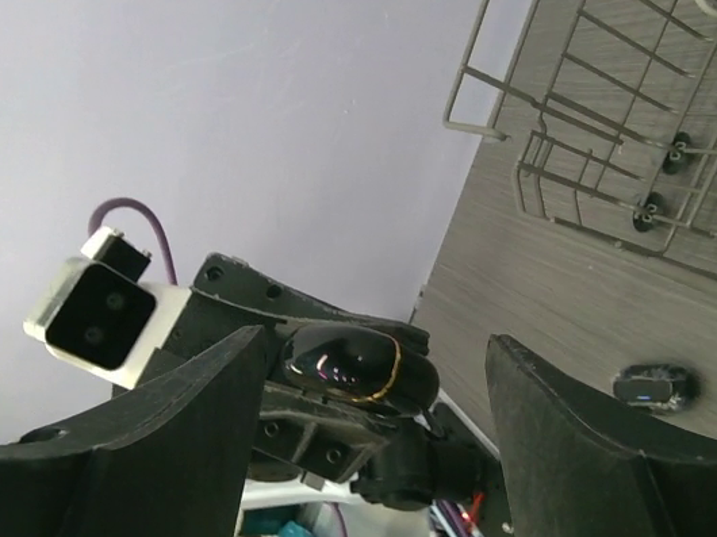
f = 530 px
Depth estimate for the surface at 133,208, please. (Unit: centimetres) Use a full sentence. The range from the camera to the surface at 133,208 is 66.7 cm.
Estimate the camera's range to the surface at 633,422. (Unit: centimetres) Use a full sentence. The surface at 633,422 appears at a camera distance of 8.0 cm.
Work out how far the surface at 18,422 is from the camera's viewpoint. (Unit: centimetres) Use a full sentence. The surface at 18,422 sits 70.8 cm from the camera.
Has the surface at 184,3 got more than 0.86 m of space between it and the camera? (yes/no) no
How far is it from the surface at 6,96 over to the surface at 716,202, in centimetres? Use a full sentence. The vector from the surface at 6,96 to the surface at 716,202 has a length of 69.6 cm.
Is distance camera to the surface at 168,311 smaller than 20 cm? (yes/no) no
